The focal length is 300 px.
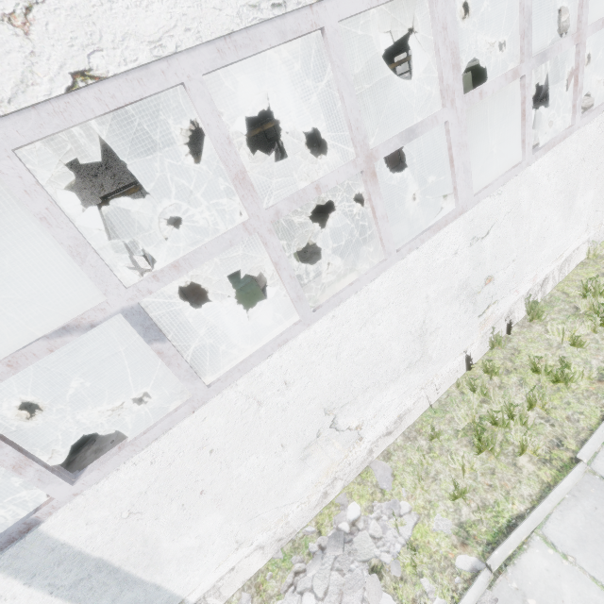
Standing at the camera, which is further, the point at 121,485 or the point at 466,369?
the point at 466,369

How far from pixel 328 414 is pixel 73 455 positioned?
7.28 meters

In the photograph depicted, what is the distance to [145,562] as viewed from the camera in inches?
122

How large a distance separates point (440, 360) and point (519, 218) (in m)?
2.49

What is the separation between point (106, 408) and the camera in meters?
8.20

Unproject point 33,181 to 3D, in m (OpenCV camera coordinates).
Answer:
(-1.69, -0.76, 1.91)

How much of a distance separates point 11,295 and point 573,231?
24.9 metres

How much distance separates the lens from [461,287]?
14.5ft

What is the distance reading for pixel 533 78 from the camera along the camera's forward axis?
14297mm

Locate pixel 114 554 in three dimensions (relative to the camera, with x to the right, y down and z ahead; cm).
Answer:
(-181, 243, 291)

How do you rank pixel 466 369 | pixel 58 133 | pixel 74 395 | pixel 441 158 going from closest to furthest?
1. pixel 58 133
2. pixel 466 369
3. pixel 74 395
4. pixel 441 158

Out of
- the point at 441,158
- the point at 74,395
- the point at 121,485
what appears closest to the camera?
the point at 121,485

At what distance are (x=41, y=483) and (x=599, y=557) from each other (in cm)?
520

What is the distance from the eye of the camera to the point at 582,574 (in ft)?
9.68

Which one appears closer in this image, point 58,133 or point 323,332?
point 58,133

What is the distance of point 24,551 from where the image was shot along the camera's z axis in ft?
8.18

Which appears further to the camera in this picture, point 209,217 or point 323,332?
point 209,217

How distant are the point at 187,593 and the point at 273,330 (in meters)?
5.53

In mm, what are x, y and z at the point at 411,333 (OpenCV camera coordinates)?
(1516, 436, 4164)

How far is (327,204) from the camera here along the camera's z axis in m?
14.7

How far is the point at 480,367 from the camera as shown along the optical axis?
5.00 meters

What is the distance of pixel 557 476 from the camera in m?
3.62

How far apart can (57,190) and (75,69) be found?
60.5 feet
